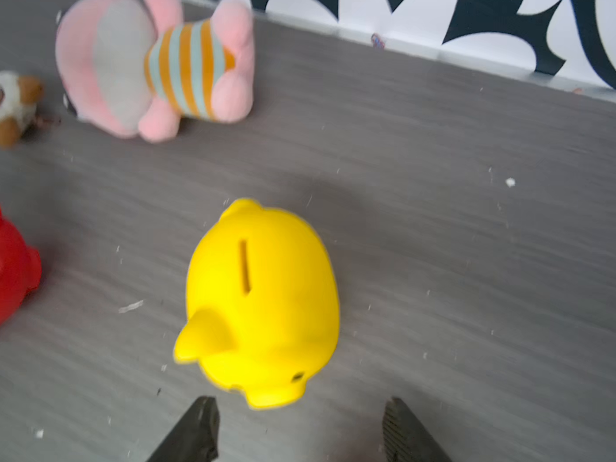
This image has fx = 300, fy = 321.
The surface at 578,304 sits 23.4 cm from the camera.
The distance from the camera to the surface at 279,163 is 30.4 cm.
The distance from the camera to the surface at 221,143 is 31.8 cm.
